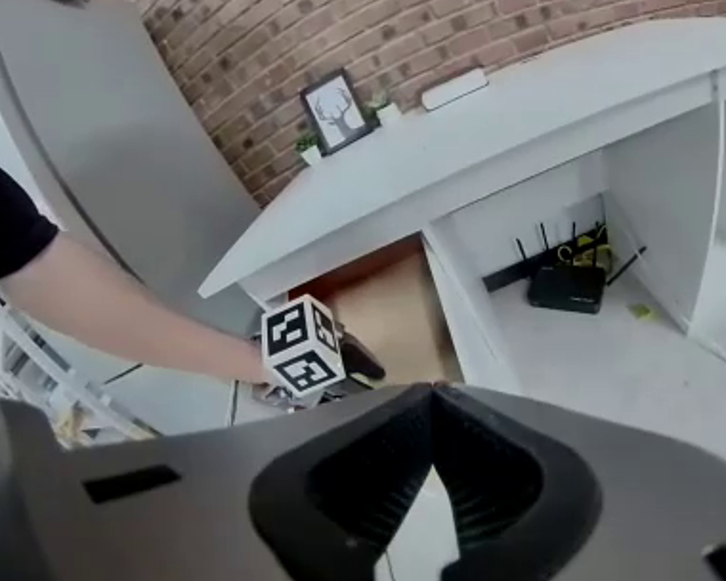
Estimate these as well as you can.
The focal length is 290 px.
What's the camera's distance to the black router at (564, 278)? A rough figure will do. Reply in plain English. Close to 0.88 m.
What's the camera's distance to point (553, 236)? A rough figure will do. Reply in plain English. Close to 0.90 m.
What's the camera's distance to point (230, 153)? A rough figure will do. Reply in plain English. Close to 0.88 m.
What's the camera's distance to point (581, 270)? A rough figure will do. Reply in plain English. Close to 0.85 m.
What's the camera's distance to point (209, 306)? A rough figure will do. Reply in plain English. Close to 0.64 m.
